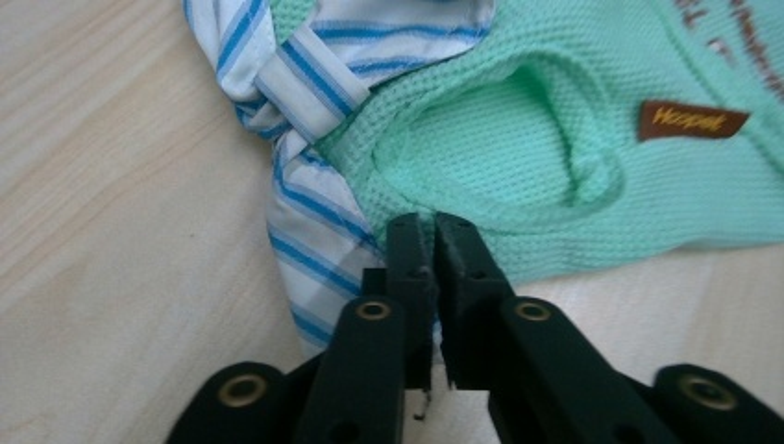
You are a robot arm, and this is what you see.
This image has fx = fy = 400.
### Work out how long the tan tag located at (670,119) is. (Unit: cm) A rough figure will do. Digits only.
4

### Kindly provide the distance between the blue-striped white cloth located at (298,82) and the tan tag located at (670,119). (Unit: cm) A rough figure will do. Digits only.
12

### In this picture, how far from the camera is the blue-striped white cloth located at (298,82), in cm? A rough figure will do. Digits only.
10

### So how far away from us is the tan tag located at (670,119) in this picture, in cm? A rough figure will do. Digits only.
13

